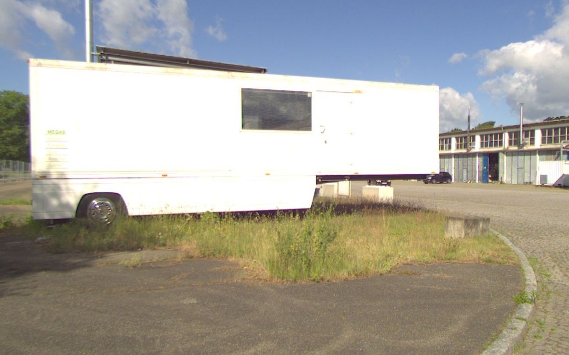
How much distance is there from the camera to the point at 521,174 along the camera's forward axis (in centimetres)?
5732

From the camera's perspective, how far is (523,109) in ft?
183

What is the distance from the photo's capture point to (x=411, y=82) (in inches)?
504

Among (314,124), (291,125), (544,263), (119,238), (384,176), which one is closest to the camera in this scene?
(544,263)

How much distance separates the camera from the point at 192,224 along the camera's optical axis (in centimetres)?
1007

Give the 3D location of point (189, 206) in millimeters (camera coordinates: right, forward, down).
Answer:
(-2214, 10941, 653)

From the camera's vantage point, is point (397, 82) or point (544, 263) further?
point (397, 82)

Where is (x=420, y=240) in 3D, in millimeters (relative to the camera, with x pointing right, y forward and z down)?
(2471, 8281, 1092)

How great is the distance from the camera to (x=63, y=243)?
8.73 m

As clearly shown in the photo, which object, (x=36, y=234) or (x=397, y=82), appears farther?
(x=397, y=82)

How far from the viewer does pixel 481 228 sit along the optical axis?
9.86 meters

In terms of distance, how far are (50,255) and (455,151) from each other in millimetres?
67095

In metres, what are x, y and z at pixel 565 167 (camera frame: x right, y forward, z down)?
(29.08, 46.65, -1.04)

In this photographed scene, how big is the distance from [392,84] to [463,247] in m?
5.82

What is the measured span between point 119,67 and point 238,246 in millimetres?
5131

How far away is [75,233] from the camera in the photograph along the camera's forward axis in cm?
983

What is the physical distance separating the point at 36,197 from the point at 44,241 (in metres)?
1.17

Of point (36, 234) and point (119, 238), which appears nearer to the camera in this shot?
point (119, 238)

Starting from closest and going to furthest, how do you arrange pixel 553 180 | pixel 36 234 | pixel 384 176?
pixel 36 234
pixel 384 176
pixel 553 180

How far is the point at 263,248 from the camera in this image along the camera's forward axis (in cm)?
695

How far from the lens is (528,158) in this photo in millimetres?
56487

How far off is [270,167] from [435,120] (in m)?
5.10

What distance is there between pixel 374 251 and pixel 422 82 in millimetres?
6868
